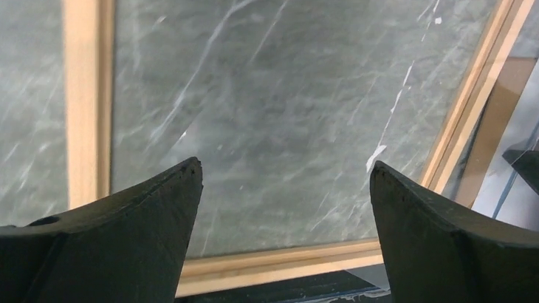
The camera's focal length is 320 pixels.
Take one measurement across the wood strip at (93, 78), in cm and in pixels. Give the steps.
Actual size ≈ 2.5 cm
Endpoints: (65, 78), (111, 78)
Size in the image = 111 − 65 = 46 px
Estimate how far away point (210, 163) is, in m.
0.25
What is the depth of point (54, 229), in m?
0.07
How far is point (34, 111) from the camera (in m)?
0.19
